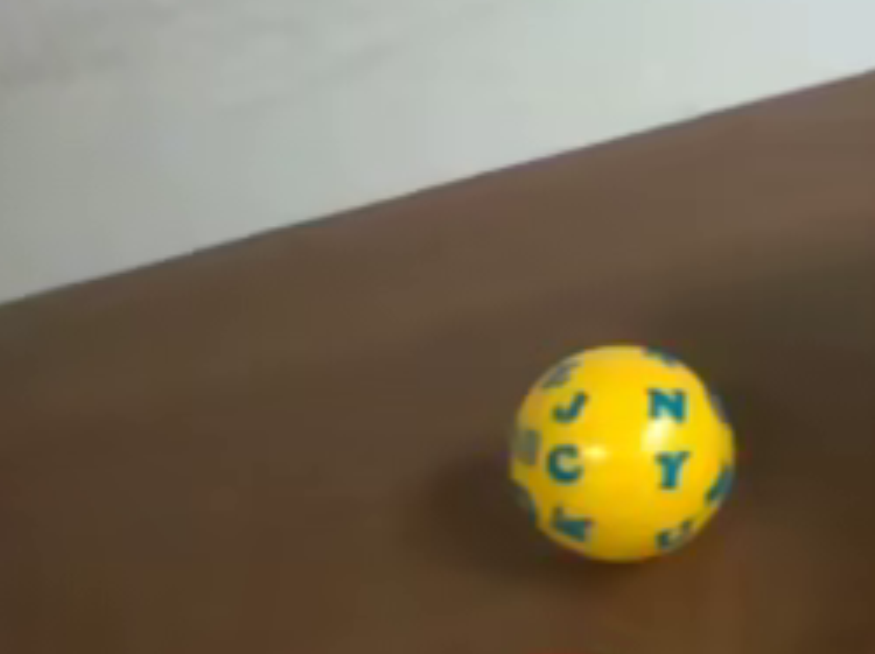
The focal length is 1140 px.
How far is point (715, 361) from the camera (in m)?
0.440
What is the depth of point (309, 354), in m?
0.510
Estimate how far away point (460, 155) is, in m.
0.639
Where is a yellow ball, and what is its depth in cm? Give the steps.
Pixel: (621, 442)
Edges: (543, 376), (696, 530)
Size in pixels = √((696 − 543)² + (530 − 376)²) = 217 px
True size ≈ 6.2 cm
Depth = focal length × true size / size in pixels = 1140 × 6.2 / 217 = 32.6 cm
